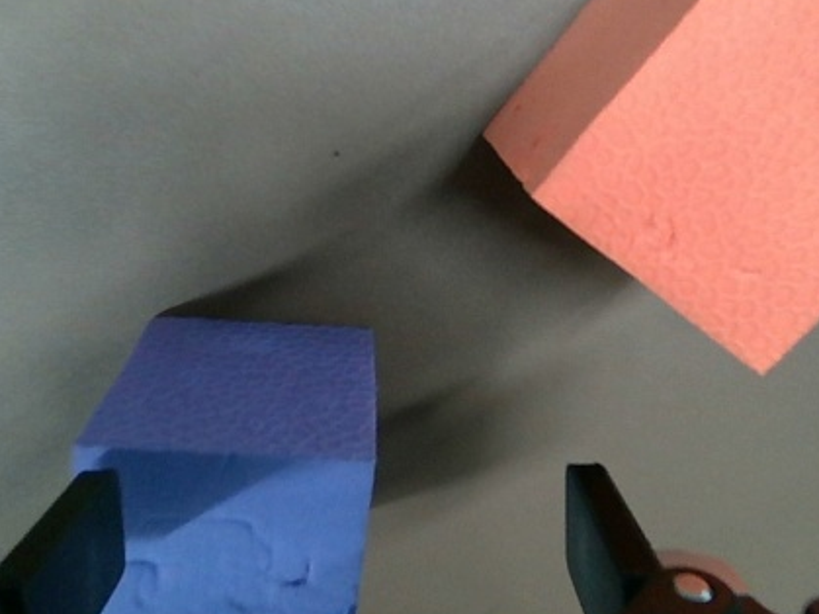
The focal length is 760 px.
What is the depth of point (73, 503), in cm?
13.2
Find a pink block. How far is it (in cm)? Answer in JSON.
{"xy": [724, 128], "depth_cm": 12.8}
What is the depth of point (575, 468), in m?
0.145
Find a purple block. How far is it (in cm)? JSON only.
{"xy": [231, 427], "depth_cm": 15.6}
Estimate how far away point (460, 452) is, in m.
0.215
